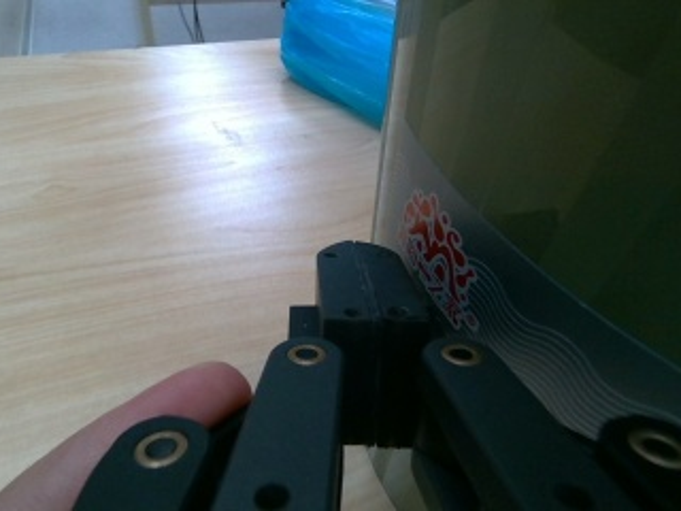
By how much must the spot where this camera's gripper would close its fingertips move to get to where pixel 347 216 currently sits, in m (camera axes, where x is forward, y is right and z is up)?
(0.150, 0.001, 0.030)

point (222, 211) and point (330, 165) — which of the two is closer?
point (222, 211)

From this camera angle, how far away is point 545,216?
8.2 cm

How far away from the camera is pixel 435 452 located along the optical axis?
0.250 ft

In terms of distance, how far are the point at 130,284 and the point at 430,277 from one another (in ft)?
0.539

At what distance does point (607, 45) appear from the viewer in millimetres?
65

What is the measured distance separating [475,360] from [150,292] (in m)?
0.175

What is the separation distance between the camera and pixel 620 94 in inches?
2.58

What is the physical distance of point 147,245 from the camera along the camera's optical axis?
228mm

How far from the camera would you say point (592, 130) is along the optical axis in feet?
0.231

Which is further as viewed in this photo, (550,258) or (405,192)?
(405,192)

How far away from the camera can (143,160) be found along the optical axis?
0.277m

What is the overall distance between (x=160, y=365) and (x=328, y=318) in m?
0.129

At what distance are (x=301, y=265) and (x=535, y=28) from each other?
172mm

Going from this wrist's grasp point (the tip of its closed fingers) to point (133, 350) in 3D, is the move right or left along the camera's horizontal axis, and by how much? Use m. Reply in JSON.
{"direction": "left", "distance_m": 0.089}

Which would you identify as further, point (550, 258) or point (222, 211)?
point (222, 211)

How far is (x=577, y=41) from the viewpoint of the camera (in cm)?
6.8

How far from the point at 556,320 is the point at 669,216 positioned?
0.021 metres

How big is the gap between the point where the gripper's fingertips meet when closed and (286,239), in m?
0.134

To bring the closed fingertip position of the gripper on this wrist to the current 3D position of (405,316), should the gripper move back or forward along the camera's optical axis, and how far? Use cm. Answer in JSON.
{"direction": "back", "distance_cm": 3.2}

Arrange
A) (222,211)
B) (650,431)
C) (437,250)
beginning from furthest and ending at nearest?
(222,211) → (437,250) → (650,431)

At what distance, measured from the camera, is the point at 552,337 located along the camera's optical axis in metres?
0.072

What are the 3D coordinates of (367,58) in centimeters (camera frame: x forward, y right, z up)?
(32.5, 1.8, 13.8)

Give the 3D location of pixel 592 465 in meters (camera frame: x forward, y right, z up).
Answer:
(0.052, 0.028, -0.023)

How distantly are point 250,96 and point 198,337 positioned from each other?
0.220m

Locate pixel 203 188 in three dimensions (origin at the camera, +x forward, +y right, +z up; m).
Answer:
(0.265, -0.080, 0.039)

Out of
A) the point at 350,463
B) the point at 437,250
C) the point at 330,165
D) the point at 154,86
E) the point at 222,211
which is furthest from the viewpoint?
the point at 154,86
